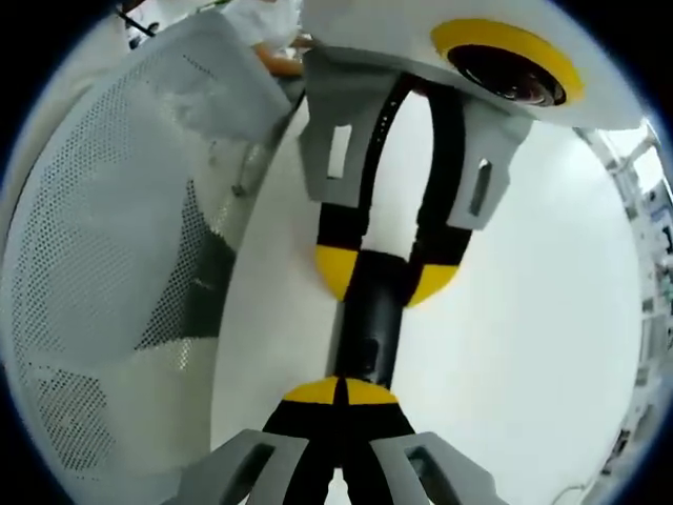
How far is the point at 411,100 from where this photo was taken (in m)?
0.21

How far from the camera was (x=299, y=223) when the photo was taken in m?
0.16

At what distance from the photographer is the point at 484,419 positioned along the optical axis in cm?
12.6

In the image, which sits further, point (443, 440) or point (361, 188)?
point (361, 188)

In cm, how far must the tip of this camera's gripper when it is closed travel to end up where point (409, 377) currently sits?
4.5

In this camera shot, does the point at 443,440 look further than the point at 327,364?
No

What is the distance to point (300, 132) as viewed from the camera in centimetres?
18.4

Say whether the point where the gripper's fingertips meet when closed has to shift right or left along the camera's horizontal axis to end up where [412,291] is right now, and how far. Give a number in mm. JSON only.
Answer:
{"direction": "right", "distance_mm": 34}

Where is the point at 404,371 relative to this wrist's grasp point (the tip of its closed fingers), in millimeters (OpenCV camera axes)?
(35, 16, 10)

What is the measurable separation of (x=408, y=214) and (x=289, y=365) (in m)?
0.14

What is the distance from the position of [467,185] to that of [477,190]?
0.01 metres

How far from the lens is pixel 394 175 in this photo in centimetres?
17.4

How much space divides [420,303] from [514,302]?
10.0cm

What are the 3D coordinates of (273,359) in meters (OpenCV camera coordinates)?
(-0.042, 0.060, 0.136)

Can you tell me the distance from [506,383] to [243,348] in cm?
21.7

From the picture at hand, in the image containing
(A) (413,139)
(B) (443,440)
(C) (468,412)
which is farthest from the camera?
(A) (413,139)

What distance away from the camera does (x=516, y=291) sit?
15.3 centimetres

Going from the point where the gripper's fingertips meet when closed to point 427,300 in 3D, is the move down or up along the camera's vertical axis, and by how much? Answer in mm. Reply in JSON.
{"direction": "up", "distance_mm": 33}

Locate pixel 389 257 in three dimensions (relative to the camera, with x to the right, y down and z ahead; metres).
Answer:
(0.035, -0.008, 0.144)

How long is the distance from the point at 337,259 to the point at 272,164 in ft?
0.39

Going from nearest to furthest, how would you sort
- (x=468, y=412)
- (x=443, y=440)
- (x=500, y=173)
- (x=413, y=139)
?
(x=443, y=440) < (x=500, y=173) < (x=468, y=412) < (x=413, y=139)

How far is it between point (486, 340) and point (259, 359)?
17.2 centimetres

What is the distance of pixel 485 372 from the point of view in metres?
0.14

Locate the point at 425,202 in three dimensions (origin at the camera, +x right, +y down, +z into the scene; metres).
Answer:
(0.047, -0.035, 0.108)

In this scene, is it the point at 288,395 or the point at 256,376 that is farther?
the point at 256,376

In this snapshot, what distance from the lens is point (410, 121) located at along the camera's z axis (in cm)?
19.5

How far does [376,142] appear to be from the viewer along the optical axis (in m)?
0.08
